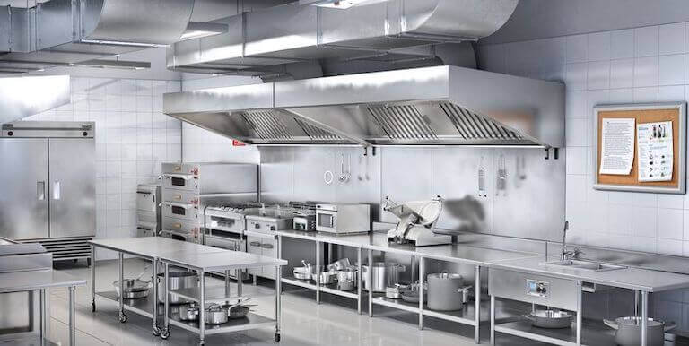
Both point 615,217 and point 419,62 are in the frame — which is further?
point 419,62

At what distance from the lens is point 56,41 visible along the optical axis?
5.83 m

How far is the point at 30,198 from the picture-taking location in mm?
11203

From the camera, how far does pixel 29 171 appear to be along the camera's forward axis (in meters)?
11.2

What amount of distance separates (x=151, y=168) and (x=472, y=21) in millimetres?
8047

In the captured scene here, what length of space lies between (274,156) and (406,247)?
3.56 m

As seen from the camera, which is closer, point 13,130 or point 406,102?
point 406,102

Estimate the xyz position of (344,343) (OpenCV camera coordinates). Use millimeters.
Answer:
(4, 1403, 7125)

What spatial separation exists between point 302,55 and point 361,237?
6.92 feet

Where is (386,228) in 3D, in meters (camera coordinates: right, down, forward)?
(0.44, 0.58, 9.11)

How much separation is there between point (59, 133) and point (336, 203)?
169 inches

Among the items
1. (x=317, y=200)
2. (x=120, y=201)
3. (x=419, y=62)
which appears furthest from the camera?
(x=120, y=201)

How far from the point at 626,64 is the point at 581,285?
188 centimetres

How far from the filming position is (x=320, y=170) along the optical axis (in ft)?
33.5

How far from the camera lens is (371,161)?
30.8ft

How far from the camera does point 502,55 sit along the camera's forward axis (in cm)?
793

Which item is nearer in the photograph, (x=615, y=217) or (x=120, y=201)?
(x=615, y=217)

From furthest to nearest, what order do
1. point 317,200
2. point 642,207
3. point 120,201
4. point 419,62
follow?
point 120,201 > point 317,200 > point 419,62 > point 642,207

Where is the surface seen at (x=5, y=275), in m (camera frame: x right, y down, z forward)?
(-2.46, 0.74, 6.29)

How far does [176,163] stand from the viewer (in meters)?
11.4

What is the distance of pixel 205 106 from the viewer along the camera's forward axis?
392 inches

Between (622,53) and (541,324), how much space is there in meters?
2.24

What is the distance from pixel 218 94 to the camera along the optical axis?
32.0 ft
